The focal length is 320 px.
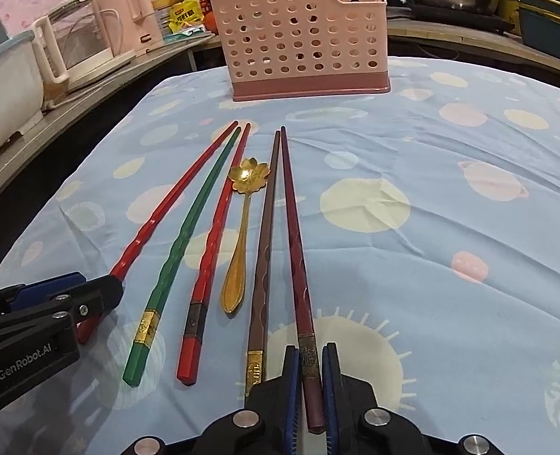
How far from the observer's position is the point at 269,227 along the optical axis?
183mm

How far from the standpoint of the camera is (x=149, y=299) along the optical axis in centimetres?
16.0

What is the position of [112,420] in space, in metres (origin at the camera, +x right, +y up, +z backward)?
(-0.081, -0.085, -0.114)

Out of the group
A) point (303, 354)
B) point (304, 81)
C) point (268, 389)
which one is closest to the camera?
point (268, 389)

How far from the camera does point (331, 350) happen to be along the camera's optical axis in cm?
10.6

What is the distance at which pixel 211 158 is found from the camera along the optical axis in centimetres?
26.4

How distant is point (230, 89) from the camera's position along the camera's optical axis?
0.417 metres

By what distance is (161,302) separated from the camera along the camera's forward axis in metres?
0.157

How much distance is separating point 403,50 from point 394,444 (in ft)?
2.523

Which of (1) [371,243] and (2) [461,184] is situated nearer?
(1) [371,243]

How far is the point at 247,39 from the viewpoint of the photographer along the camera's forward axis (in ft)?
1.051

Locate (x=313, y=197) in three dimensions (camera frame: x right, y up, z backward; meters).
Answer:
(0.020, 0.019, -0.197)

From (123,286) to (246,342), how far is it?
3.60 inches

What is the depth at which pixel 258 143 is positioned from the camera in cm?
26.6

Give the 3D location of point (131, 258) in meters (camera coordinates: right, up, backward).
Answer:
(-0.096, -0.017, -0.190)

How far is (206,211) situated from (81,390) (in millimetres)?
134

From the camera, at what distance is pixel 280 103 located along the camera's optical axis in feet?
1.084

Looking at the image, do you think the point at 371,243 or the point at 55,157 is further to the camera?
the point at 55,157

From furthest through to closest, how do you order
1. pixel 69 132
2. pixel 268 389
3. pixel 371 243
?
1. pixel 69 132
2. pixel 371 243
3. pixel 268 389

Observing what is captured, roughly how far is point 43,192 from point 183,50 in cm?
44.5

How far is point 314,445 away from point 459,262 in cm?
10.9

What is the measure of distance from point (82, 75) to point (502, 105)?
73.9cm
